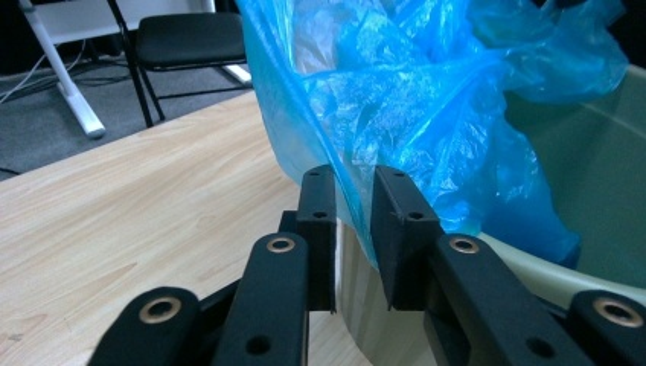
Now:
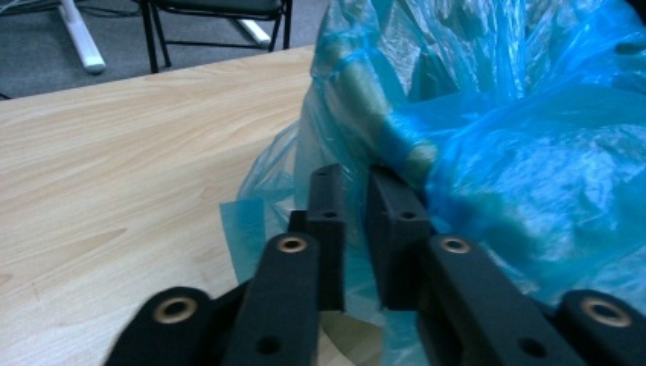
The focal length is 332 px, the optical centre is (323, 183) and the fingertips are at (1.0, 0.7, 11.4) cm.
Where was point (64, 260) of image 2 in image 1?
[88, 295]
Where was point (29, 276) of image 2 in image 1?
[61, 313]
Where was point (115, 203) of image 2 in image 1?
[124, 243]
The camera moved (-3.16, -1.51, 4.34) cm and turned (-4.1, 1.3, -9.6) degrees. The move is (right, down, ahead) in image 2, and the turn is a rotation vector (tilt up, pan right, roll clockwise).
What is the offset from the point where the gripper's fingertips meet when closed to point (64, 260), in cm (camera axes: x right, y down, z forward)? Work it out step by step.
Same point in image 1: (88, 295)
Lens distortion: small
Without the rotation = (88, 295) rotated by (4.1, -1.3, 9.6) degrees = (67, 230)
Parallax in y = 230 - 260 = -30 px
Pixels from centre = 230 - 183 = 47 px
Depth = (focal length · move down - pixels from centre · move ahead) / parallax = (332 · (-1.51) - 47 · 4.34) / (-30) = (-501.32 - 203.98) / (-30) = -705.3 / (-30) = 23.5 cm
Right of the camera ≈ -18.5 cm
Down from the camera ≈ 5.5 cm
Offset = (right, down, depth) - fingertips = (-18.5, 5.5, 23.5) - (1.0, 0.7, 11.4) = (-19.5, 4.8, 12.1) cm
Would the fingertips close on that exact spot? no
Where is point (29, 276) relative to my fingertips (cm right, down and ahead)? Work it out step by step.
Same point in image 1: (61, 313)
Lens distortion: small
Without the rotation = (61, 313) rotated by (4.1, -1.3, 9.6) degrees = (38, 243)
Parallax in y = 243 - 276 = -33 px
Pixels from centre = 243 - 183 = 60 px
Depth = (focal length · move down - pixels from centre · move ahead) / parallax = (332 · (-1.51) - 60 · 4.34) / (-33) = (-501.32 - 260.4) / (-33) = -761.72 / (-33) = 23.1 cm
Right of the camera ≈ -20.6 cm
Down from the camera ≈ 6.6 cm
Offset = (right, down, depth) - fingertips = (-20.6, 6.6, 23.1) - (1.0, 0.7, 11.4) = (-21.6, 5.9, 11.7) cm
Would the fingertips close on that exact spot? no
